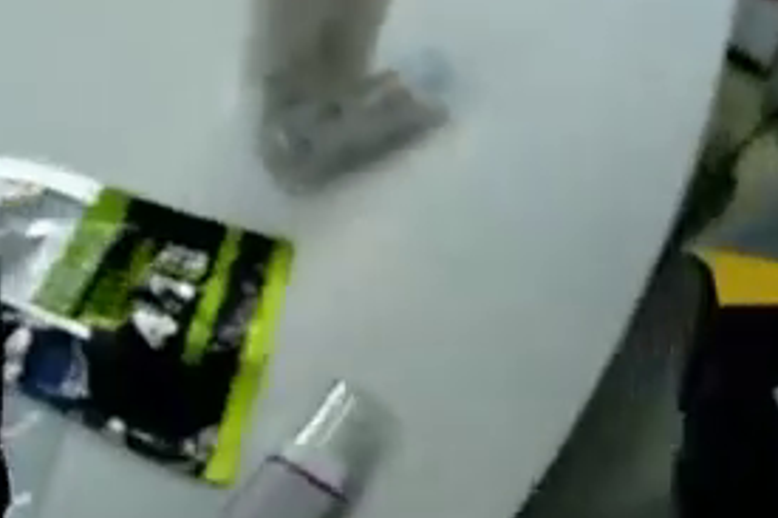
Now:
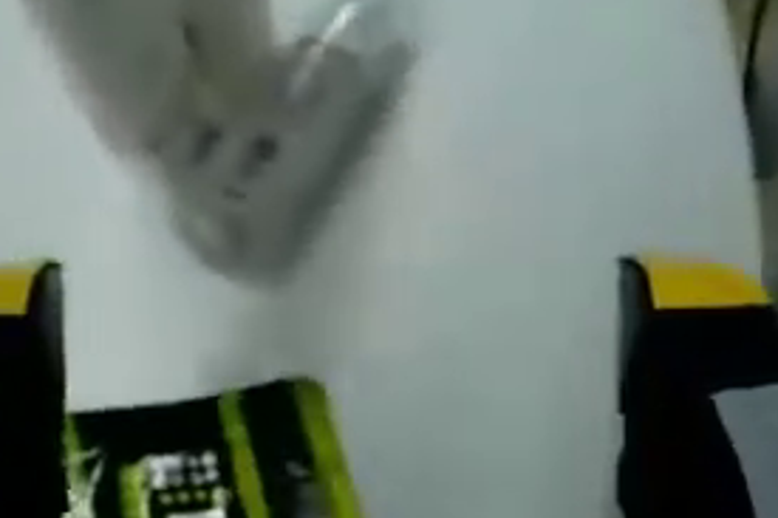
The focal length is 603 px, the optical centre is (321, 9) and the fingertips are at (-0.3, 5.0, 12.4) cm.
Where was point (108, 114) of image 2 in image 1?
[263, 45]
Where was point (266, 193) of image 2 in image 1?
[327, 136]
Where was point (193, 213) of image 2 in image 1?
[276, 128]
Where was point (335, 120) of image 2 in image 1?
[384, 124]
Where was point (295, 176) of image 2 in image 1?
[350, 136]
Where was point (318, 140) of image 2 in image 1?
[371, 125]
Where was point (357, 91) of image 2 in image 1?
[404, 119]
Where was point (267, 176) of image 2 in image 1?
[330, 128]
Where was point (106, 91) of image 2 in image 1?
[271, 31]
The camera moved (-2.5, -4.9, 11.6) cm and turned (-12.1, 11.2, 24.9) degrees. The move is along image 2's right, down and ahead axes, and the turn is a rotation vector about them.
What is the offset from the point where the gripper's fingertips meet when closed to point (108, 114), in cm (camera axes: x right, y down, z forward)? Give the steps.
Match in image 1: (263, 45)
Lens distortion: small
With the camera's turn undone = (263, 45) rotated by (12.1, -11.2, -24.9) degrees = (137, -32)
Disparity in y = -32 - 114 = -146 px
Pixels from centre = -32 - 9 = -41 px
Depth = (focal length * move down - pixels from centre * move ahead) / disparity = (603 * (-4.9) - (-41) * 11.6) / (-146) = (-2954.7 - (-475.6)) / (-146) = -2479.1 / (-146) = 17.0 cm
Right of the camera ~ -6.3 cm
Down from the camera ~ 3.1 cm
Offset = (right, down, depth) - fingertips = (-6.3, 3.1, 17.0) - (-0.3, 5.0, 12.4) = (-6.0, -1.9, 4.6) cm
Between the fingers? no
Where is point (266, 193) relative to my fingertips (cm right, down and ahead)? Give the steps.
Match in image 1: (327, 136)
Lens distortion: small
With the camera's turn undone = (327, 136) rotated by (12.1, -11.2, -24.9) degrees = (238, 22)
Disparity in y = 22 - 193 = -171 px
Pixels from centre = 22 - 9 = 13 px
Depth = (focal length * move down - pixels from centre * move ahead) / disparity = (603 * (-4.9) - 13 * 11.6) / (-171) = (-2954.7 - 150.8) / (-171) = -3105.5 / (-171) = 18.2 cm
Right of the camera ~ -1.7 cm
Down from the camera ~ 5.7 cm
Offset = (right, down, depth) - fingertips = (-1.7, 5.7, 18.2) - (-0.3, 5.0, 12.4) = (-1.4, 0.7, 5.8) cm
Between the fingers? no
